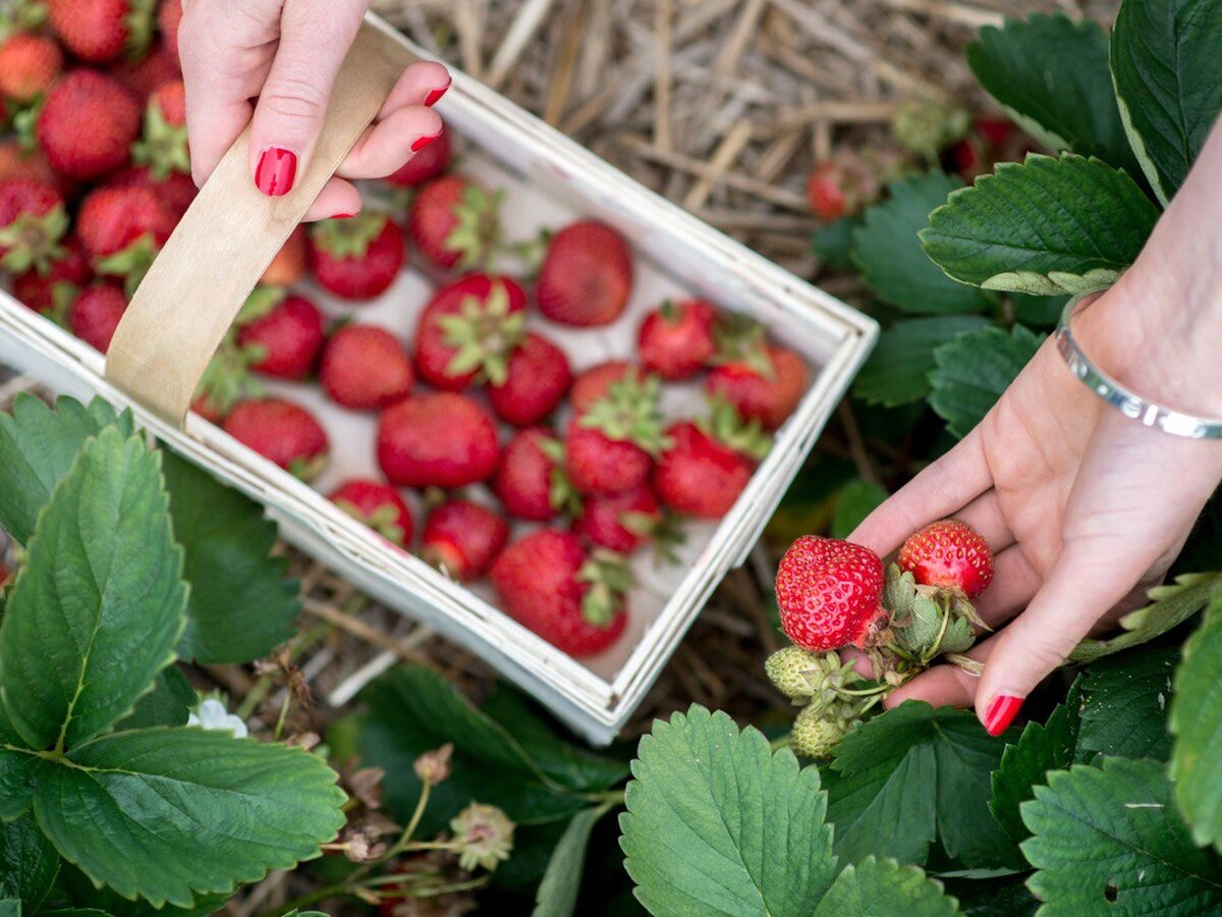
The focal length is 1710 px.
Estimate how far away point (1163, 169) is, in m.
0.46
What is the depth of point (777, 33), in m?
0.66
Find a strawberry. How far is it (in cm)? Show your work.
Pixel: (563, 591)
Edge pixels: (502, 552), (623, 629)
Size in pixels = sqrt((623 - 502)^2 + (629 - 552)^2) = 143 px
Physical size ≈ 4.8 cm
Distance from the camera = focal length * physical size / size in pixels = 1710 * 4.8 / 143 = 57.4 cm
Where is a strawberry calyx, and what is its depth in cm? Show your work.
Pixel: (484, 335)
Edge pixels: (471, 372), (501, 282)
Size in pixels = sqrt((501 - 471)^2 + (372 - 282)^2) = 95 px
Physical size ≈ 3.2 cm
Distance from the camera = focal length * physical size / size in pixels = 1710 * 3.2 / 95 = 57.6 cm
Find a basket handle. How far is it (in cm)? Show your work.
Pixel: (234, 244)
Edge pixels: (124, 390), (389, 38)
Size in pixels = sqrt((389 - 124)^2 + (390 - 38)^2) = 441 px
Physical size ≈ 12.0 cm
Distance from the camera = focal length * physical size / size in pixels = 1710 * 12.0 / 441 = 46.5 cm
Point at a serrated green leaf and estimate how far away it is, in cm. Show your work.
Pixel: (1043, 226)
Edge pixels: (921, 238), (1157, 214)
Size in pixels = sqrt((1157 - 921)^2 + (238 - 214)^2) = 237 px
Physical size ≈ 6.4 cm
Distance from the camera = focal length * physical size / size in pixels = 1710 * 6.4 / 237 = 46.2 cm
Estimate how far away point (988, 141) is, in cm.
62.0
